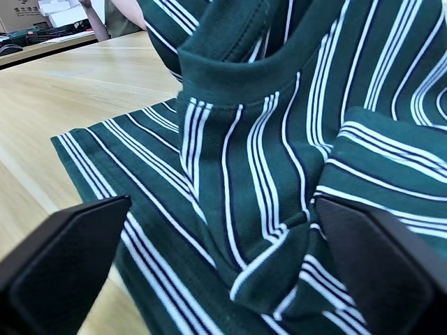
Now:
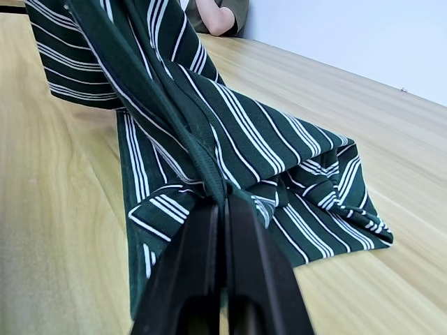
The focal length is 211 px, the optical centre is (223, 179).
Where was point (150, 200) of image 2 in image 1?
moved
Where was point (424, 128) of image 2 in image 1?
out of view
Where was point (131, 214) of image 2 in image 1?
moved
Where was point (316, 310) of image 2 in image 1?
out of view
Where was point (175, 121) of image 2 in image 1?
moved
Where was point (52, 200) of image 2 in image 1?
out of view
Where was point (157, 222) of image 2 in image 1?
moved
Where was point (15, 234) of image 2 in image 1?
out of view
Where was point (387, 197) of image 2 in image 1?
out of view
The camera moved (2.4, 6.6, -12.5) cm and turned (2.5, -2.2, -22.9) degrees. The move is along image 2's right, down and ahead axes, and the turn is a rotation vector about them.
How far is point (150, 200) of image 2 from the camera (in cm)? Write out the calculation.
Match in image 1: it moved, so can't triangulate
Depth ≈ 12.3 cm
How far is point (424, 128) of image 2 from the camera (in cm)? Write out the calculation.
Match in image 1: out of view, so can't triangulate
Depth ≈ 38.1 cm
